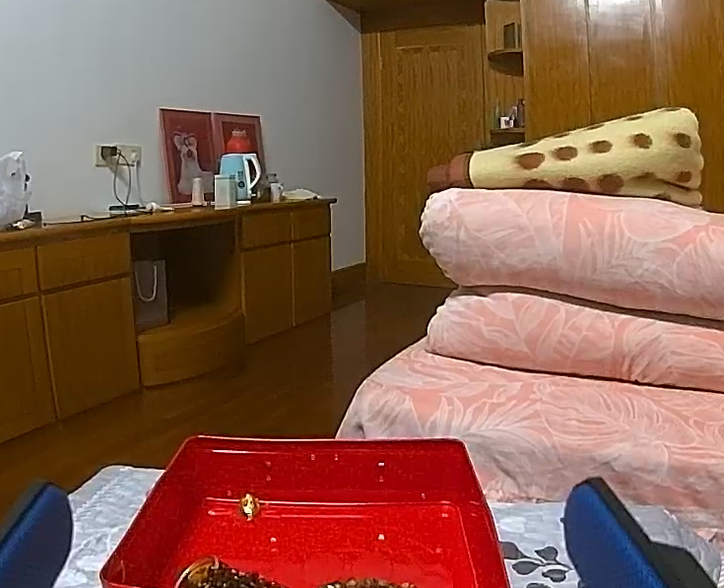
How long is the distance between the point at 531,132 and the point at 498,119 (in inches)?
14.10

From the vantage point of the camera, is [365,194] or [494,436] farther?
[365,194]

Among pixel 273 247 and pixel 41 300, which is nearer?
pixel 41 300

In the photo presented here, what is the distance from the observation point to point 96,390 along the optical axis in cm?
182.1

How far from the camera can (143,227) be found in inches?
76.43

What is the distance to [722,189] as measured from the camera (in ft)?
9.227

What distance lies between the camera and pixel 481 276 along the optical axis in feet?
3.513

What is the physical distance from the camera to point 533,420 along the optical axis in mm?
870

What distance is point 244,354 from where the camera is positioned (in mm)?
2468

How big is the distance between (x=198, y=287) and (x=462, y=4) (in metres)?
2.658

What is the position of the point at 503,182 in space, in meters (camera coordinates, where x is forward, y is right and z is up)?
(1.069, 0.258, 0.202)

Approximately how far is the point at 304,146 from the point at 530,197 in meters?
2.790

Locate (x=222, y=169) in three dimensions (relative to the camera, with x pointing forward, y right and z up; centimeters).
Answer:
(252.2, -59.5, 53.7)

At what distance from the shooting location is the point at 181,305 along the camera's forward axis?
2.402 metres

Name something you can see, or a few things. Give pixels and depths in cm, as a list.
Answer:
- bed [614, 451]: 77.9 cm
- wooden desk [82, 301]: 175.9 cm

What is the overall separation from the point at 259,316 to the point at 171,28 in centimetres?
142.7

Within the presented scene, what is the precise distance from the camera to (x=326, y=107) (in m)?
3.813

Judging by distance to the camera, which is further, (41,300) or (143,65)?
(143,65)
